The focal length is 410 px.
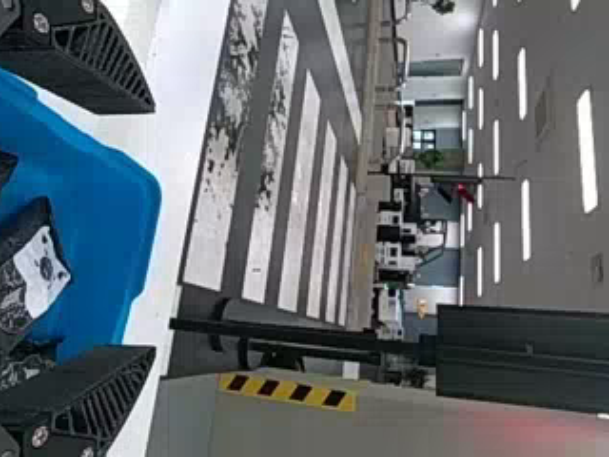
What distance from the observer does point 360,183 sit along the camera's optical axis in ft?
22.712

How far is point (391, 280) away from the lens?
9632 millimetres

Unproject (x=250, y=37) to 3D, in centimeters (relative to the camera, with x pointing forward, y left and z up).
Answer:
(259.0, 34.3, 120.7)

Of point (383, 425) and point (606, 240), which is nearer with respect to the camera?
point (383, 425)

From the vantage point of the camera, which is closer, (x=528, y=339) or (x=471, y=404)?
(x=528, y=339)

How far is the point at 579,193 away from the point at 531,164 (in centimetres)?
199.3

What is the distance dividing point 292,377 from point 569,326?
5.158 feet

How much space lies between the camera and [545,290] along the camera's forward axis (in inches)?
206.90

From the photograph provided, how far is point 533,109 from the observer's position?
6.264m

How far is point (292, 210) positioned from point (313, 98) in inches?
48.63

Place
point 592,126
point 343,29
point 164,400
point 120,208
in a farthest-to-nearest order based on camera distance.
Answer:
point 343,29 > point 592,126 > point 164,400 > point 120,208

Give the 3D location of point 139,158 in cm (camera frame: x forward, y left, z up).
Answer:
(50.9, 20.4, 8.6)

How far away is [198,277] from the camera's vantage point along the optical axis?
6.982ft

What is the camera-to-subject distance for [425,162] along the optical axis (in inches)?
354.37

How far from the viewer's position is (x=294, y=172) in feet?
11.780

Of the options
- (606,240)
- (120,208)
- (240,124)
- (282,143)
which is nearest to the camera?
(120,208)

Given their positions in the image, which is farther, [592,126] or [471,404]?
[592,126]

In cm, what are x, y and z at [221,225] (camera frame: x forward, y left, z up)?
(235.1, 47.1, 1.7)

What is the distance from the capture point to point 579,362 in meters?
1.338

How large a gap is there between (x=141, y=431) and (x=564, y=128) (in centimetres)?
569.2

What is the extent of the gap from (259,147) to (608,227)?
10.428 ft

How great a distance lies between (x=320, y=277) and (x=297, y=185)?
1.433 meters

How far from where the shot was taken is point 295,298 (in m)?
3.815
